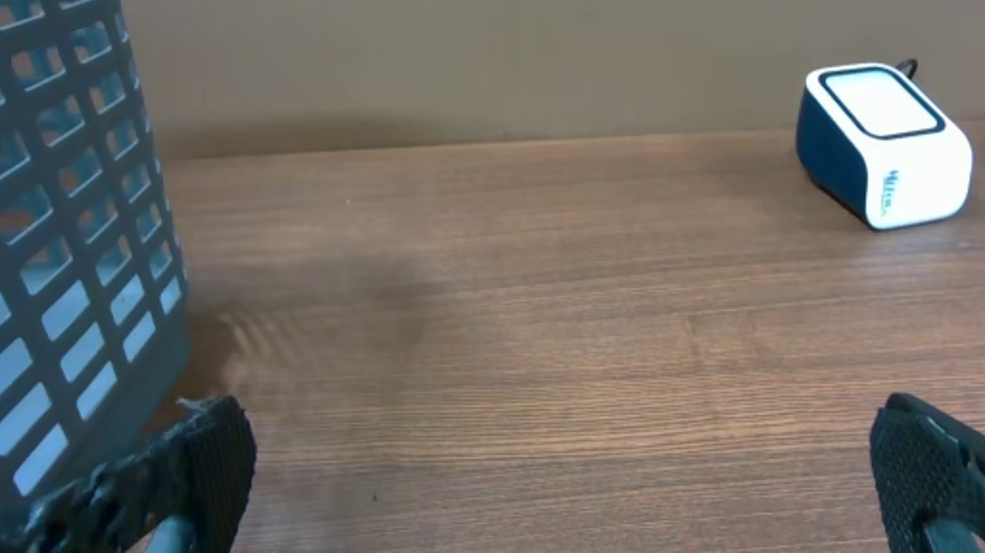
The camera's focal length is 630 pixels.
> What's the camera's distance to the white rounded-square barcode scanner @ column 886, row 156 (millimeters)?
436 millimeters
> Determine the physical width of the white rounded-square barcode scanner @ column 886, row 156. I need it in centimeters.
10.0 centimeters
